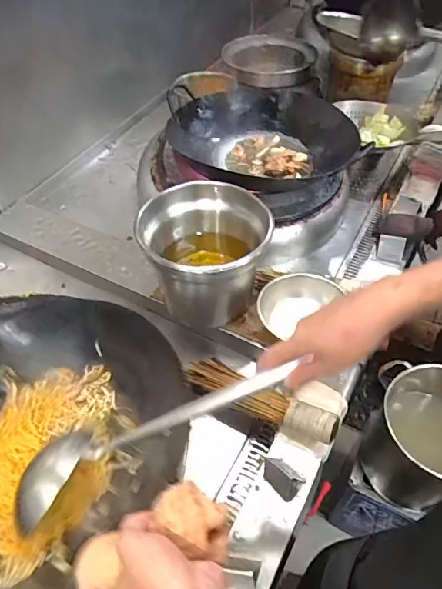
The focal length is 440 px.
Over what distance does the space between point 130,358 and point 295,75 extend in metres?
1.10

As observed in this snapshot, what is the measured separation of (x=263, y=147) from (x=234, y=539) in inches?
34.72

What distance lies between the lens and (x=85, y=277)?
986mm

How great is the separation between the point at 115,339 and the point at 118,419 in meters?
0.12

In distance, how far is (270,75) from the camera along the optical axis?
134.0 centimetres

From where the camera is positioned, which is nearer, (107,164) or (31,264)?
(31,264)

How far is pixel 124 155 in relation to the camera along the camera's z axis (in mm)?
1352

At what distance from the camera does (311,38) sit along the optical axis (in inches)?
59.19

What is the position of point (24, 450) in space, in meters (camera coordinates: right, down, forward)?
(-0.275, 0.218, 0.613)

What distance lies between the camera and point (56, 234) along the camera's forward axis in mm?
1045

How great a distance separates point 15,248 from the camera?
1.07m

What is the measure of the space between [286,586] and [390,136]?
1.25 m

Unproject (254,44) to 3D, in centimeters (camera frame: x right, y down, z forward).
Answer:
(11.0, -82.4, 144.3)

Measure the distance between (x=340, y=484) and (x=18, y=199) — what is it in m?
1.21

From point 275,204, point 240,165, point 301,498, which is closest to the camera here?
point 301,498

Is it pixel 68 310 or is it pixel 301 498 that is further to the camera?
pixel 68 310

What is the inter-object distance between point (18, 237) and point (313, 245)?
704 millimetres

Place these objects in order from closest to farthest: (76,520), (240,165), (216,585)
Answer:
(216,585) < (76,520) < (240,165)

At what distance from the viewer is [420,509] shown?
996 mm

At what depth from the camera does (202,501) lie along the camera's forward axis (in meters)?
0.40

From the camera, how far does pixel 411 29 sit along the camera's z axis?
0.97 meters

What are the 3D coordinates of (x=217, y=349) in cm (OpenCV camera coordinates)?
(-0.7, 11.3, 90.0)

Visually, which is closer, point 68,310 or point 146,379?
point 146,379
